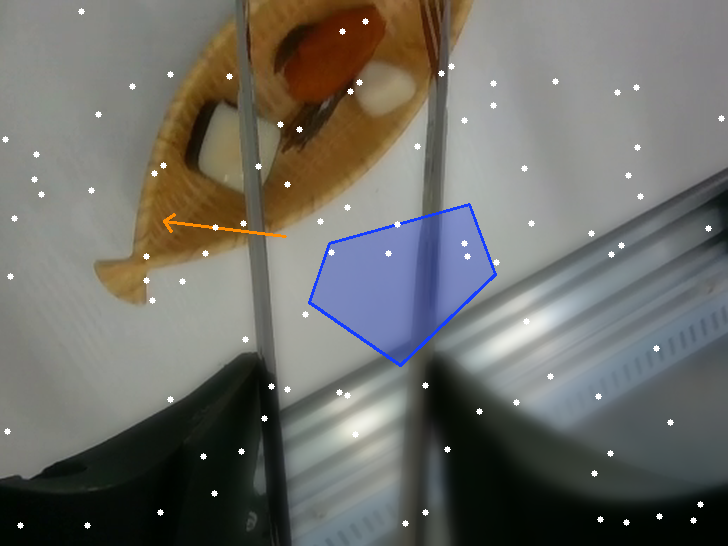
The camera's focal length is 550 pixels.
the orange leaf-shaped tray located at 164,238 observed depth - 29.3 cm.
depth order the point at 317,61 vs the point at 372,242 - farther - The point at 372,242.
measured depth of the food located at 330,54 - 30.1 cm.
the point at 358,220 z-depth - 36.1 cm.
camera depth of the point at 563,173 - 39.3 cm.
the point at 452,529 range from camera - 11.7 cm.
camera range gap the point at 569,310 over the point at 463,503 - 32.1 cm.
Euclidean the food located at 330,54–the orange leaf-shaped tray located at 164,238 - 13.4 cm.
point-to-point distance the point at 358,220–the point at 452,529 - 26.1 cm.
